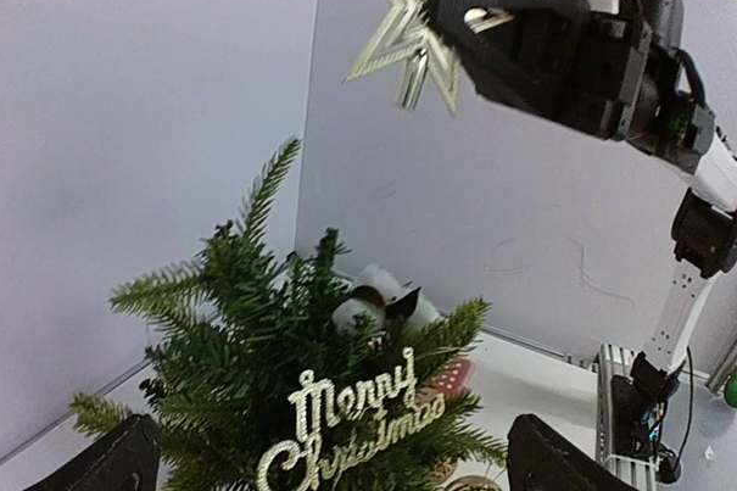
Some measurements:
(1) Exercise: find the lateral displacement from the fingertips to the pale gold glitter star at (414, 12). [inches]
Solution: right 1.2
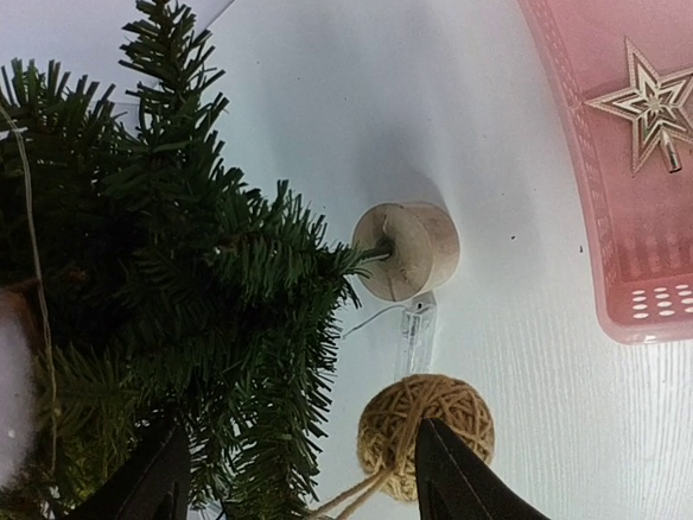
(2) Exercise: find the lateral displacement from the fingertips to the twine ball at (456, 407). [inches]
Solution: right 2.1
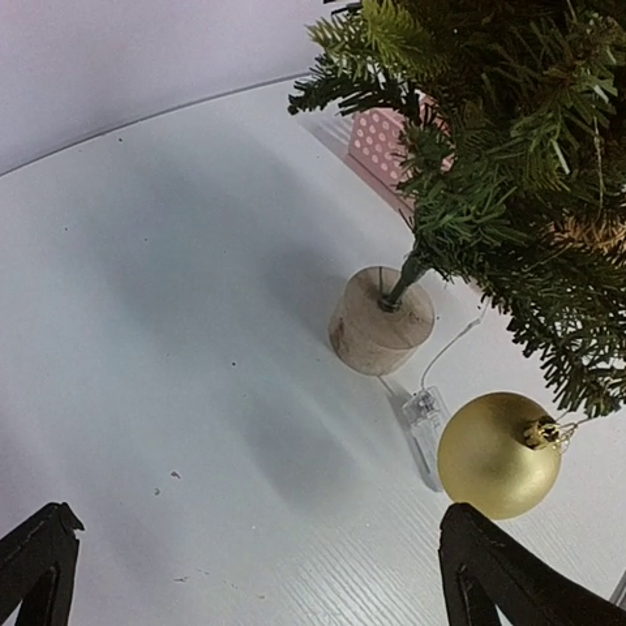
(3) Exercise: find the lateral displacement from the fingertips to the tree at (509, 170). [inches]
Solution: right 3.0
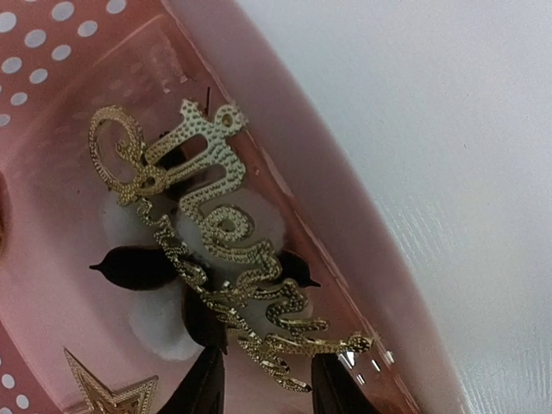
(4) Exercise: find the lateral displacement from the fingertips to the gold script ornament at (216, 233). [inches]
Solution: left 0.5
